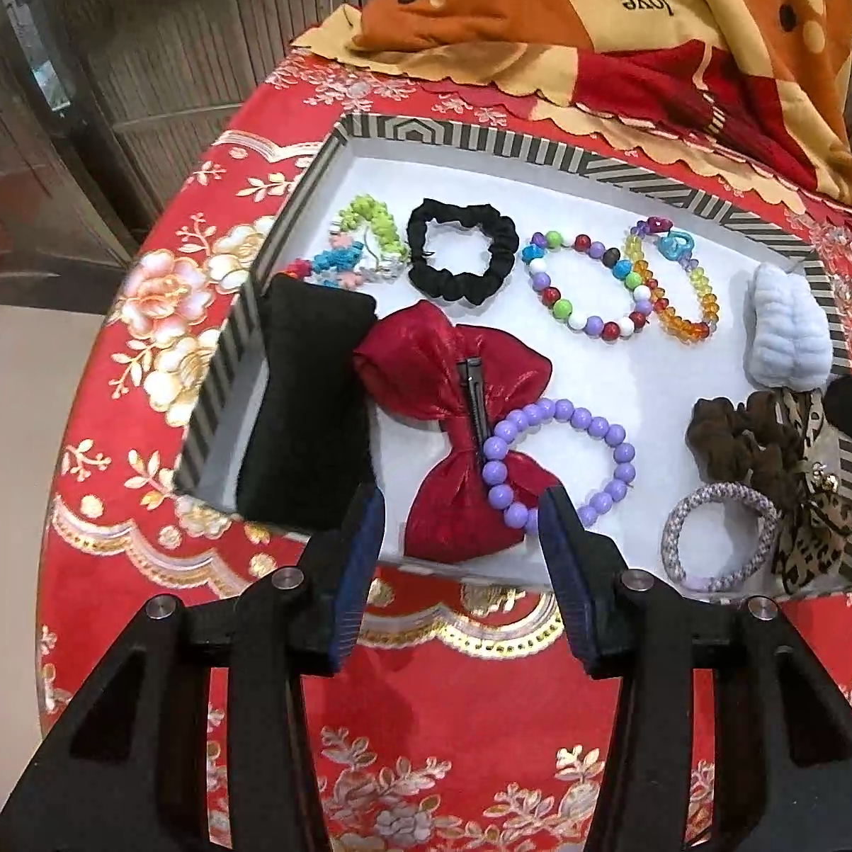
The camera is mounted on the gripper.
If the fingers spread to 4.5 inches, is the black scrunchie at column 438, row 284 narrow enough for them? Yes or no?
Yes
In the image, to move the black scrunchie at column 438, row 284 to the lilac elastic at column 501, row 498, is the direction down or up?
down
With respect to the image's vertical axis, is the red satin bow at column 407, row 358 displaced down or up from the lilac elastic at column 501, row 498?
up
